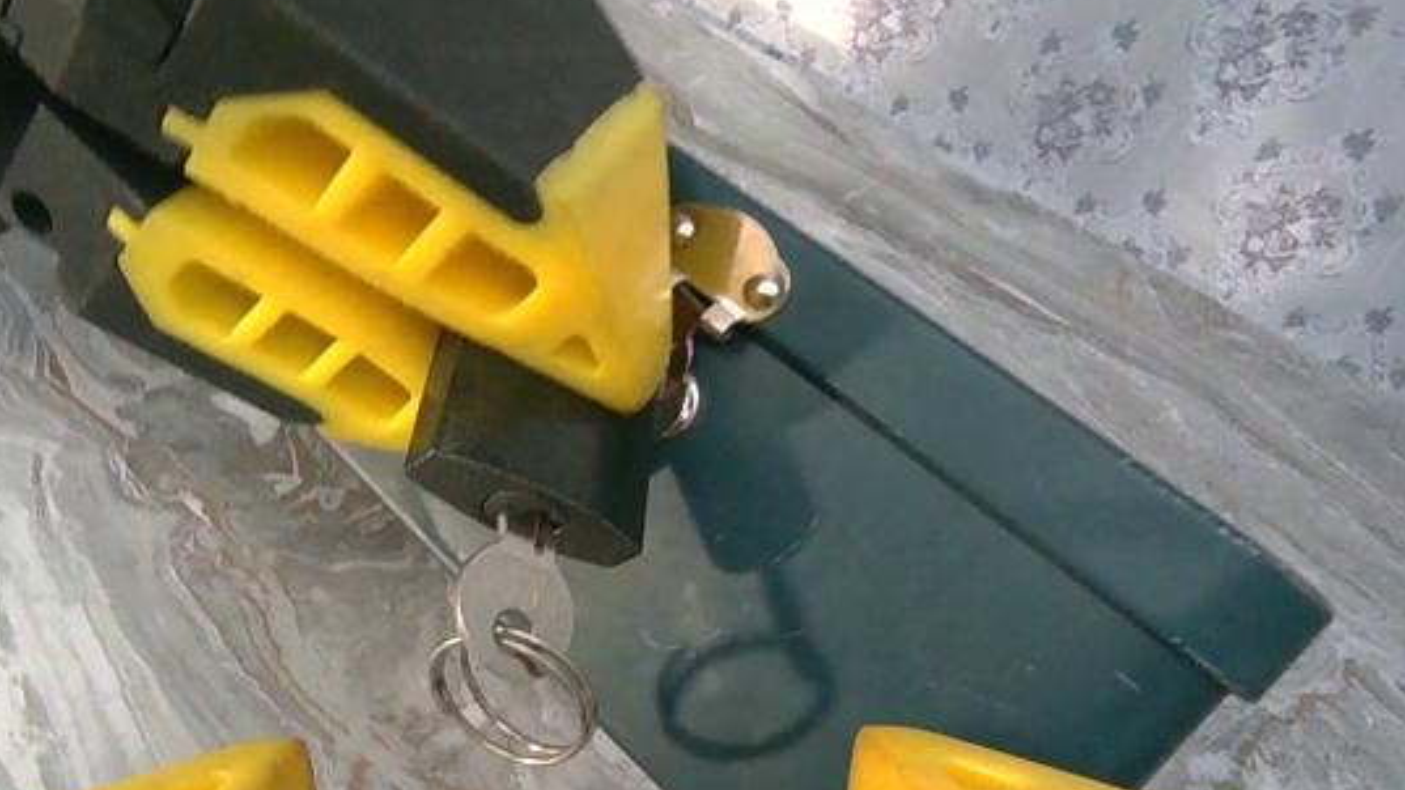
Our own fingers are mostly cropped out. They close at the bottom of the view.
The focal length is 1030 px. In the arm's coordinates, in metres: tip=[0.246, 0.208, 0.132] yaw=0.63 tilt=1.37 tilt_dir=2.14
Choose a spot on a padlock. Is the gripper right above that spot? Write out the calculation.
Padlock: pixel (532, 456)
Where the gripper would land: below the picture
Error right in the picture ≈ -0.011 m
Error up in the picture ≈ 0.023 m
Picture right, in the arm's axes = (cos(yaw), sin(yaw)) = (cos(0.63), sin(0.63)) = (0.808, 0.589)
Picture up, in the arm's axes = (-sin(yaw), cos(yaw)) = (-0.589, 0.808)
Move = error right × picture right + error up × picture up = -0.011 × (0.808, 0.589) + 0.023 × (-0.589, 0.808) = (-0.022, 0.012) m
Target = tip + move = (0.246, 0.208) + (-0.022, 0.012) = (0.224, 0.220) m
Distance to move = √((-0.022)² + 0.012²) = 0.025 m
Lined up (within 0.02 m)? 0.025 ≥ 0.02, so no
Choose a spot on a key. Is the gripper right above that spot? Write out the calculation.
Key: pixel (514, 602)
Where the gripper would land: below the picture
Error right in the picture ≈ -0.009 m
Error up in the picture ≈ 0.018 m
Picture right, in the arm's axes = (cos(yaw), sin(yaw)) = (cos(0.63), sin(0.63)) = (0.808, 0.589)
Picture up, in the arm's axes = (-sin(yaw), cos(yaw)) = (-0.589, 0.808)
Move = error right × picture right + error up × picture up = -0.009 × (0.808, 0.589) + 0.018 × (-0.589, 0.808) = (-0.018, 0.009) m
Target = tip + move = (0.246, 0.208) + (-0.018, 0.009) = (0.228, 0.217) m
Distance to move = √((-0.018)² + 0.009²) = 0.02012 m
Lined up (within 0.02 m)? 0.02012 ≥ 0.02, so no
